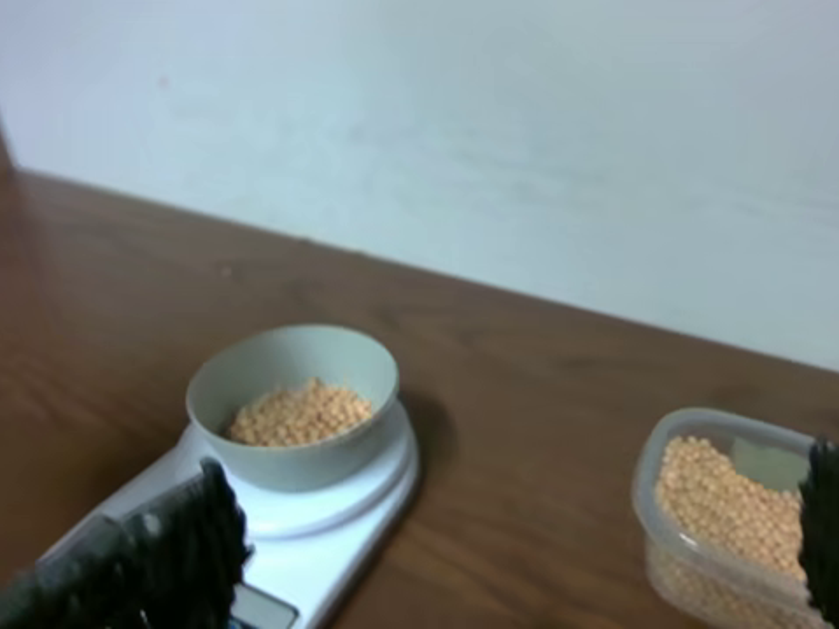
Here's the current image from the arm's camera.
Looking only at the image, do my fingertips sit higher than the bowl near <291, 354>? No.
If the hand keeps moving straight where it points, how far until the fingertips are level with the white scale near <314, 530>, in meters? Around 0.161 m forward.
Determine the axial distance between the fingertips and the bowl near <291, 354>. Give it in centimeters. Close to 26.5 cm.
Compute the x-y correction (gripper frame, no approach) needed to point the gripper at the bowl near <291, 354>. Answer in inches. The gripper should go 5.8 in left and 4.6 in down.
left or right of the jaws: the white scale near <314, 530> It's left for the white scale near <314, 530>.
